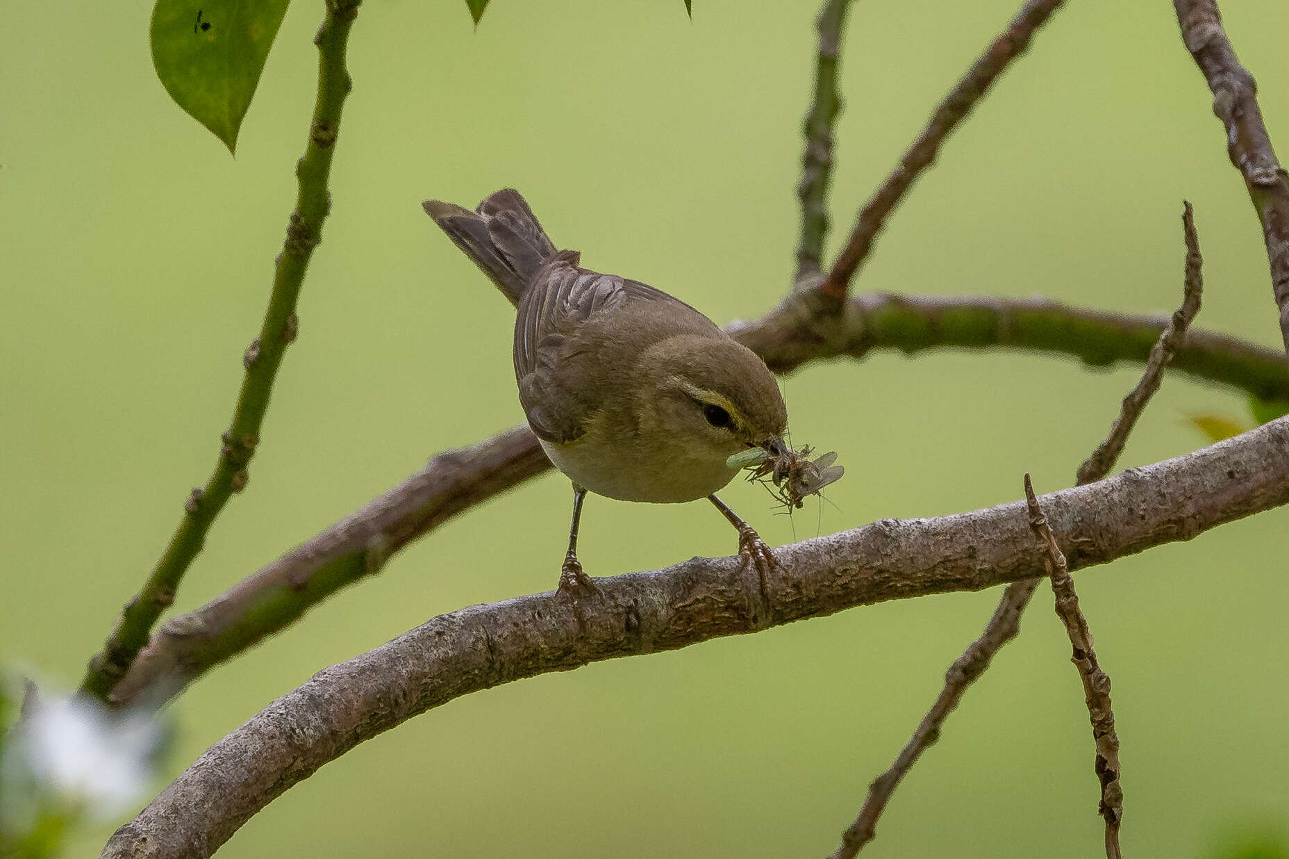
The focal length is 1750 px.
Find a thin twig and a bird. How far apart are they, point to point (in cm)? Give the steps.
Thin twig: pixel (1024, 590), depth ≈ 33.7 cm
Bird: pixel (619, 374), depth ≈ 38.8 cm
Difference in the image plane ≈ 8.9 cm
Depth difference = 38.8 - 33.7 = 5.1 cm
Distance = √(difference in the image plane² + depth difference²) = √(8.9² + 5.1²) = 10.3 cm
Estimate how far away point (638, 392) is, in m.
0.381
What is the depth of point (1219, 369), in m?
0.440
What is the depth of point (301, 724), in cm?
28.3
